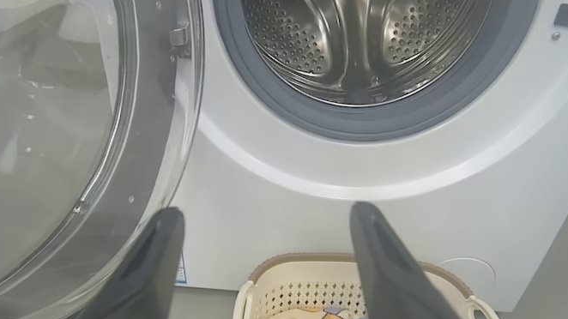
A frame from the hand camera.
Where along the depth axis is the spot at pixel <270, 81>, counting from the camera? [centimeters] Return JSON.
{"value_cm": 48}
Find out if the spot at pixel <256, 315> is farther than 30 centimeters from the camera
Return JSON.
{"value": true}
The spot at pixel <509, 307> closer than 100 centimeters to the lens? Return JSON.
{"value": true}
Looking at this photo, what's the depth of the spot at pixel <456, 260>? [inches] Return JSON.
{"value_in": 23}
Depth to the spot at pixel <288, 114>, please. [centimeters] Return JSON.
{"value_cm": 50}
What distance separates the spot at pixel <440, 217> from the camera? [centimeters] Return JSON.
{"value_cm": 55}
